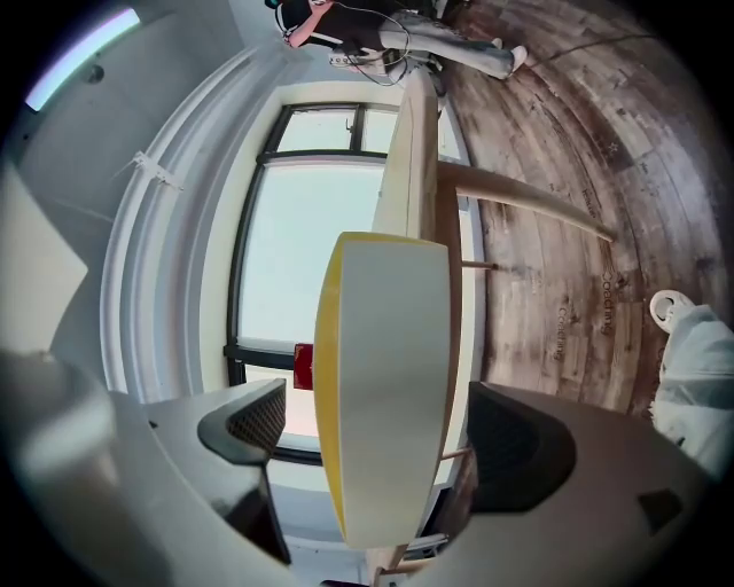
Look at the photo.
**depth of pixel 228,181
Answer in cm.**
91.1

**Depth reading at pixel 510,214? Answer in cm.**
72.0

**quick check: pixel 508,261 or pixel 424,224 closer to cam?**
pixel 424,224

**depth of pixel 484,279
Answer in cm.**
97.8

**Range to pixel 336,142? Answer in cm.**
127.9

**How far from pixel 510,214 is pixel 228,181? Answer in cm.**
183.8

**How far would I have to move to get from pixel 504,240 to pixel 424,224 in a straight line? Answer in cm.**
98.3

